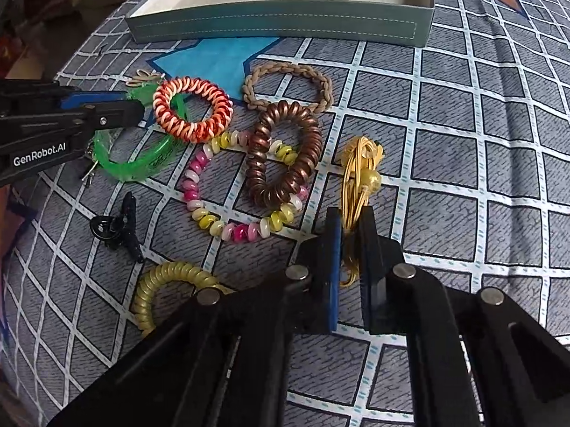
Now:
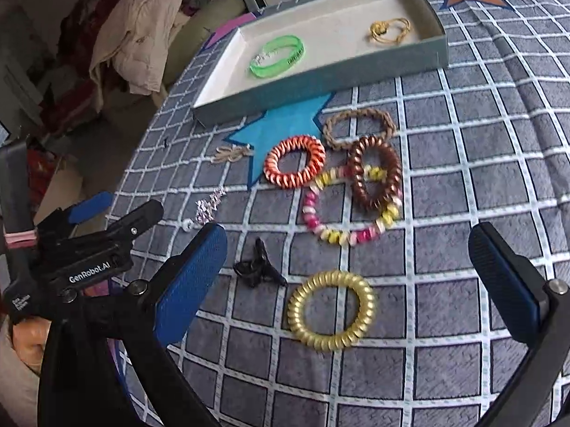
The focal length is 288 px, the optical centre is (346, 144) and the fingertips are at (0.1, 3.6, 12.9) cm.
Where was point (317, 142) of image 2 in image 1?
[226, 92]
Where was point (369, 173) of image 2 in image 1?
[277, 151]
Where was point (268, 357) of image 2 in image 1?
[113, 336]
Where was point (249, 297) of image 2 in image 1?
[108, 259]
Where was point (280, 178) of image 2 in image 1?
[170, 123]
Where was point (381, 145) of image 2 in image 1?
[303, 119]
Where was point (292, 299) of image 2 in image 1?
[141, 282]
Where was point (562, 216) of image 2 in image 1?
[509, 293]
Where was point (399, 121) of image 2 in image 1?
[342, 94]
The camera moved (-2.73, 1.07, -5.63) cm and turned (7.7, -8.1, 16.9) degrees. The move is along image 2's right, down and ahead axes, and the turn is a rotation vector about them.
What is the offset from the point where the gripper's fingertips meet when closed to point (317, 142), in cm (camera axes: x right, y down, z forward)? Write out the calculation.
In image 1: (226, 92)
Lens distortion: too large to triangulate
Depth ~ 23.8 cm
Right of the camera = (x - centre x) * depth / focal length = (317 - 346) * 23.8 / 288 = -2.4 cm
Down from the camera = (y - centre y) * depth / focal length = (142 - 144) * 23.8 / 288 = -0.2 cm
From the fingertips = (right, down, depth) - fingertips = (-2.4, -0.2, 23.8) - (0.1, 3.6, 12.9) = (-2.5, -3.8, 10.9) cm
Would the fingertips close on that exact spot? no
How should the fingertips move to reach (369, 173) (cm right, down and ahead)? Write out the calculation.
In image 1: (277, 151)
Lens distortion: small
Corrected for the turn = (277, 151) rotated by (-7.7, 8.1, -16.9) degrees = (328, 203)
Shift in x = 328 - 369 = -41 px
Pixels from centre = 328 - 346 = -18 px
Depth = (focal length * move right - pixels from centre * move ahead) / shift = (288 * (-2.73) - (-18) * (-5.63)) / (-41) = (-786.24 - 101.34) / (-41) = -887.58 / (-41) = 21.6 cm
Right of the camera = (x - centre x) * depth / focal length = (369 - 346) * 21.6 / 288 = 1.7 cm
Down from the camera = (y - centre y) * depth / focal length = (173 - 144) * 21.6 / 288 = 2.2 cm
From the fingertips = (right, down, depth) - fingertips = (1.7, 2.2, 21.6) - (0.1, 3.6, 12.9) = (1.6, -1.4, 8.7) cm
Would the fingertips close on that exact spot? no
